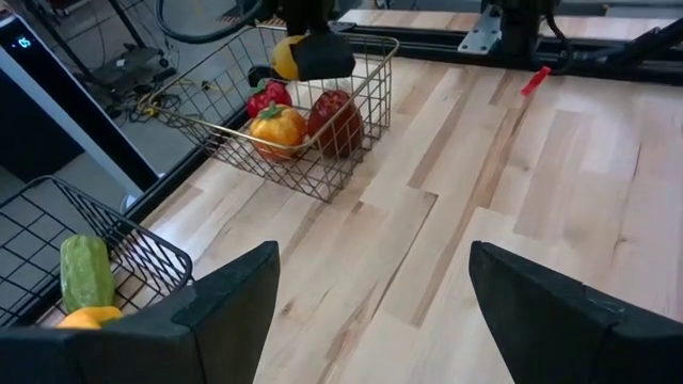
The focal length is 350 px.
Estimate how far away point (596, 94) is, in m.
0.467
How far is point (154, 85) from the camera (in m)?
2.801
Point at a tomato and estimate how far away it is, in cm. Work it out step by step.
Location: (269, 92)
Edge pixels: (246, 102), (286, 89)
Size in the image = sqrt((286 - 246)^2 + (102 - 89)^2) = 42 px
Actual size ≈ 6.6 cm
Depth = focal length * actual size / size in the image = 350 * 6.6 / 42 = 55.0 cm
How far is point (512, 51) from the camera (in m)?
0.530
